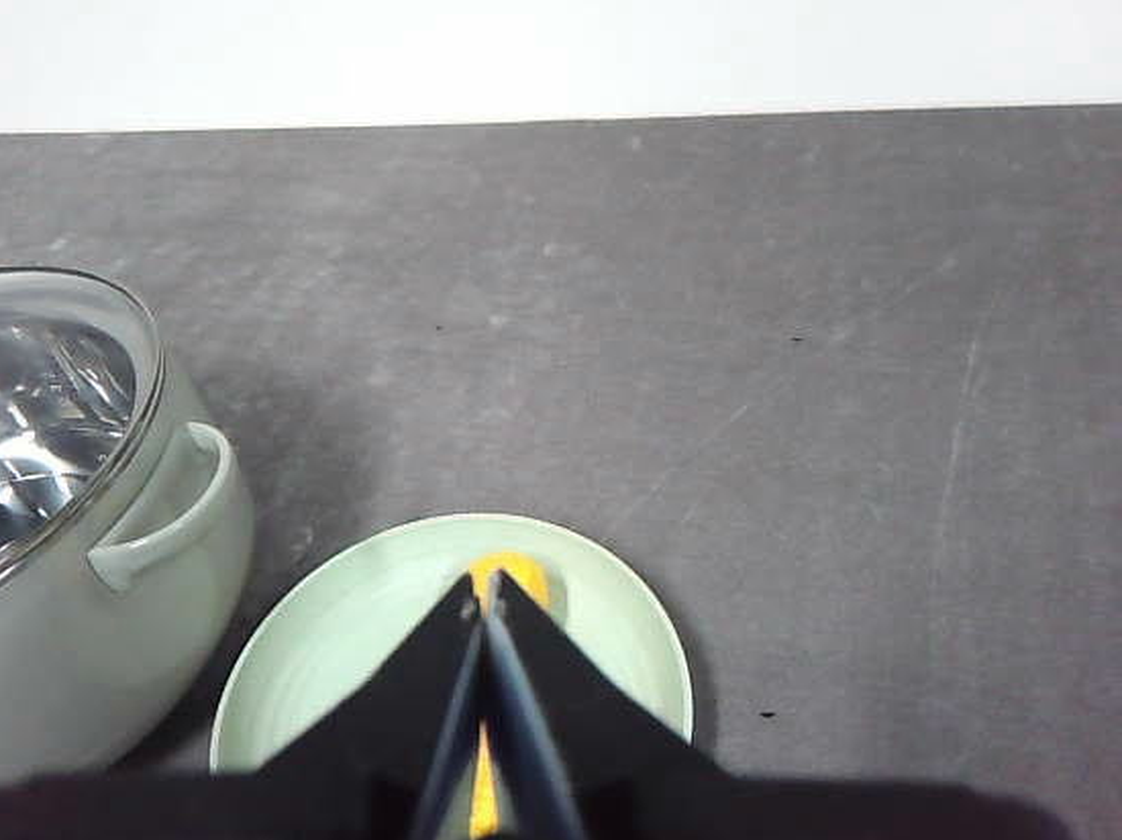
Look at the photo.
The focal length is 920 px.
<question>Work out how long the handle at 117,563 is. No need to be exact. Don't use digits.</question>
<answer>seven centimetres</answer>
<question>which is deeper the handle at 117,563 or the plate</question>
<answer>the plate</answer>
